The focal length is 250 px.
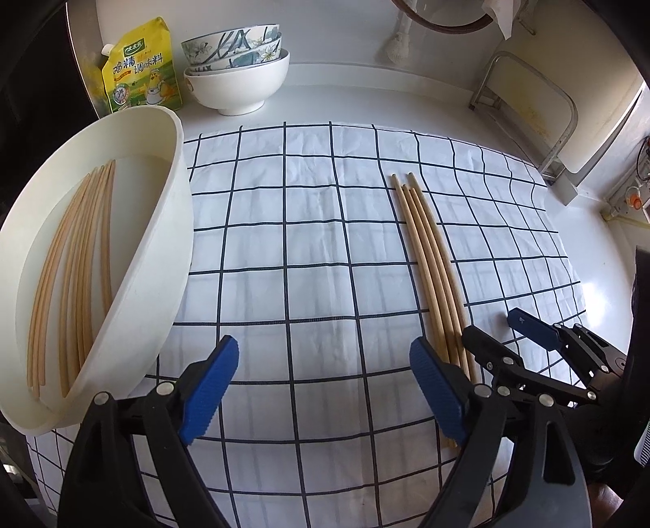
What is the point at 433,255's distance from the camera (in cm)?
18.6

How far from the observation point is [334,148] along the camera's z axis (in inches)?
8.87

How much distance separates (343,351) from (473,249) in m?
0.15

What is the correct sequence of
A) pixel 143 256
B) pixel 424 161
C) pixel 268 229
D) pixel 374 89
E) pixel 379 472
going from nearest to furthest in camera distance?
pixel 143 256
pixel 379 472
pixel 268 229
pixel 424 161
pixel 374 89

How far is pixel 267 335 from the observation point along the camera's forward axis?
0.15 m

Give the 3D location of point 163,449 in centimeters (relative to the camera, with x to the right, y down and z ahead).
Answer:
(-4.3, 4.7, 4.3)

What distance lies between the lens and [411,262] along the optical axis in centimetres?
18.6

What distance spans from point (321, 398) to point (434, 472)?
0.10 meters

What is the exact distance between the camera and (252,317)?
15.7 centimetres

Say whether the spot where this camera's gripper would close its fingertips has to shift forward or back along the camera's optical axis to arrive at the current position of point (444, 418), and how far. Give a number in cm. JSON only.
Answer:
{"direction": "back", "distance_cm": 6.0}

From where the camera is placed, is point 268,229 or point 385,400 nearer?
point 385,400

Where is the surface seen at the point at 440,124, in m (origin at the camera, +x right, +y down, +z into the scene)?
(0.178, -0.228, 0.303)

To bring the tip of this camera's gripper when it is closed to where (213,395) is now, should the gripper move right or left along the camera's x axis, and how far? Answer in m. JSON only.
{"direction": "left", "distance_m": 0.043}

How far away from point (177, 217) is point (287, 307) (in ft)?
0.29

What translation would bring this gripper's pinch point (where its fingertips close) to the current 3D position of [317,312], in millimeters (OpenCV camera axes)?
(-5, -9, 31)

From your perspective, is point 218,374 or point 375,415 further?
point 375,415

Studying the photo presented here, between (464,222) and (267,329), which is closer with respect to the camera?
(267,329)

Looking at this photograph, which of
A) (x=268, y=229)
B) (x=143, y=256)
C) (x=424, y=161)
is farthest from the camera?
(x=424, y=161)

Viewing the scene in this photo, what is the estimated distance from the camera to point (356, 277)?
0.18m

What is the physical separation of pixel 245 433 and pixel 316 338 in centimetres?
7.8

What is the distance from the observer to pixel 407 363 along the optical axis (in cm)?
15.2

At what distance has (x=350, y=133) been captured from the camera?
22.5cm

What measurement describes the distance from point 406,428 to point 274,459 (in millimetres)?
86

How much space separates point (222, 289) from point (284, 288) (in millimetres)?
44

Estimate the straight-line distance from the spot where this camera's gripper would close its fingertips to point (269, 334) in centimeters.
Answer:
4.2

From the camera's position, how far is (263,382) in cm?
14.0

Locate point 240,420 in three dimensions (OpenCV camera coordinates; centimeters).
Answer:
(-5.2, 9.0, 12.7)
